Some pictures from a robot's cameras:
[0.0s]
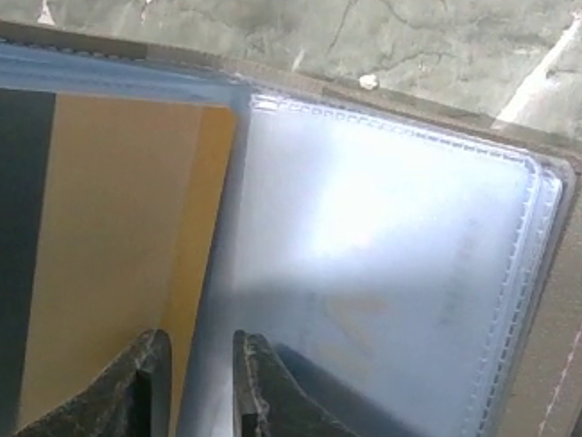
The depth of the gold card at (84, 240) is 5.6 inches.
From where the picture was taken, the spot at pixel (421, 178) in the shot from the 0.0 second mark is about 5.2 inches away.
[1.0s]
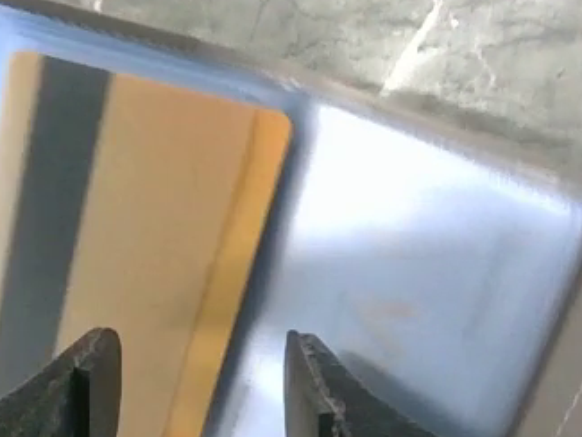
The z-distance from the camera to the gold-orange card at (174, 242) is 6.2 inches.
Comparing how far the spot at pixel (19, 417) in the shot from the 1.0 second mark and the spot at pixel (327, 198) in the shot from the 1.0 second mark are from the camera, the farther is the spot at pixel (327, 198) in the shot from the 1.0 second mark.
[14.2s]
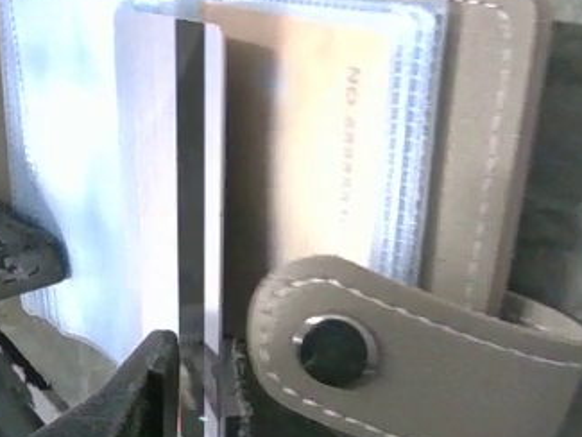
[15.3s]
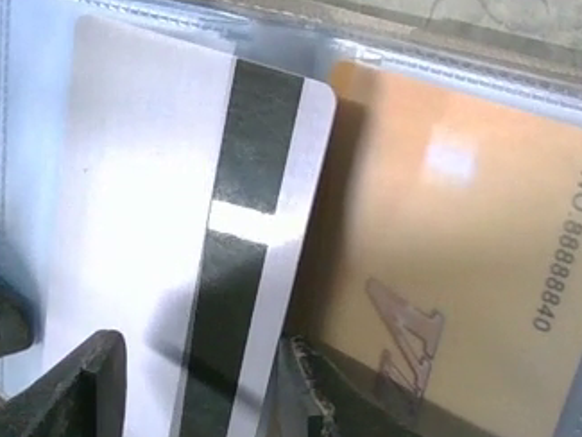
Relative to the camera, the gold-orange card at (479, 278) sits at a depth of 4.9 inches.
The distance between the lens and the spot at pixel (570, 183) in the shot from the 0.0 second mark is 4.7 inches.
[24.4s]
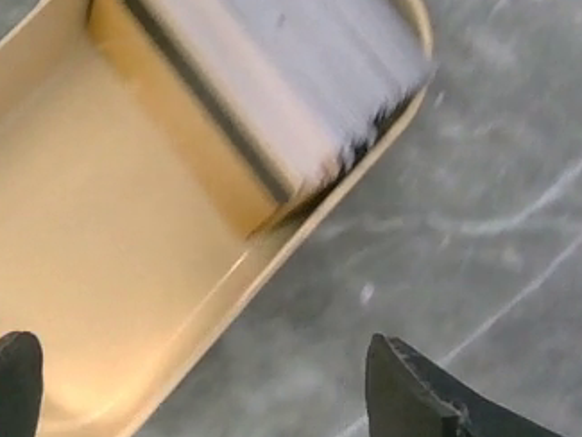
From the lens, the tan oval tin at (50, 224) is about 9.7 inches away.
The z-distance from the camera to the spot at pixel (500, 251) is 11.0 inches.
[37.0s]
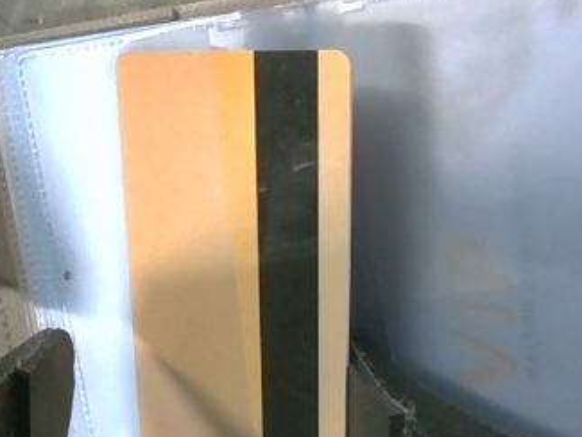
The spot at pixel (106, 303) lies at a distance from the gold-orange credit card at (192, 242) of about 1.2 inches.
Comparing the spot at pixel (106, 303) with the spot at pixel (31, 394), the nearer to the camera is the spot at pixel (31, 394).
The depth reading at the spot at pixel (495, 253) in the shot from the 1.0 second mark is 5.6 inches.
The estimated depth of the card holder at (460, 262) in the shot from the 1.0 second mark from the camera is 5.7 inches.
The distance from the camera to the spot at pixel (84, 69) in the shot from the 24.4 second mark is 10.1 inches.
